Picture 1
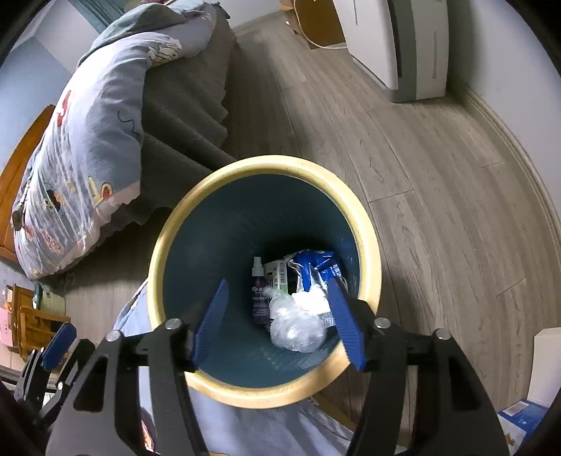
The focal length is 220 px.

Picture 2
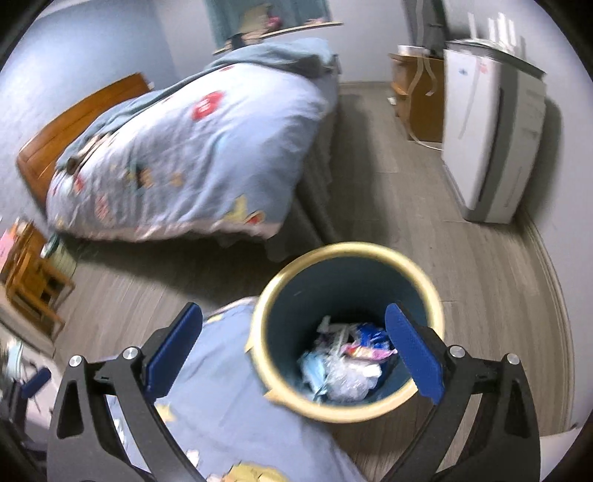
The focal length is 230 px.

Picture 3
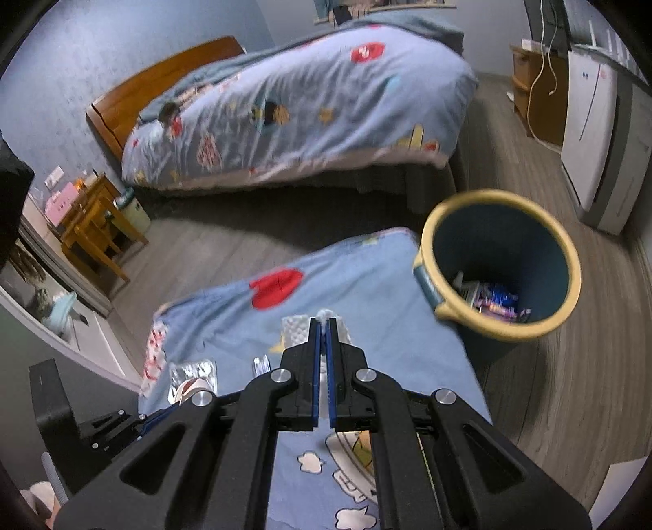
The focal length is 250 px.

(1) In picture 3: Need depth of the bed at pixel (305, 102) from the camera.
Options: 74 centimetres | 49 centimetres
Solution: 49 centimetres
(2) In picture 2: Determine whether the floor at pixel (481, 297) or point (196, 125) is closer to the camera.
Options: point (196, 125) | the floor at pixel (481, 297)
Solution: point (196, 125)
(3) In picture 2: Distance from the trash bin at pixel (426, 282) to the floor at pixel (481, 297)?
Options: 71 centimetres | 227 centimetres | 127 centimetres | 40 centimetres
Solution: 40 centimetres
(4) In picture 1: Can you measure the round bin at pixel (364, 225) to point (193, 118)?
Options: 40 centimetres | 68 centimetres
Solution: 40 centimetres
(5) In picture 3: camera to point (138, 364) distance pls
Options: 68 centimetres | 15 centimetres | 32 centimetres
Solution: 68 centimetres
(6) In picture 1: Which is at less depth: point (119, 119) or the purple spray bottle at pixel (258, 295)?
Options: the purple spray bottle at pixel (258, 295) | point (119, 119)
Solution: point (119, 119)
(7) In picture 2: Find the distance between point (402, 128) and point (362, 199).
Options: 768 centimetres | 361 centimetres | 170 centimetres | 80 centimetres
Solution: 80 centimetres
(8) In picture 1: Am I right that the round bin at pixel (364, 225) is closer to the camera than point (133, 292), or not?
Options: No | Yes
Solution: Yes
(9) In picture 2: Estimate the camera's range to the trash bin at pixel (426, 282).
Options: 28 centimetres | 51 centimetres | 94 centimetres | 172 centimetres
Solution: 28 centimetres
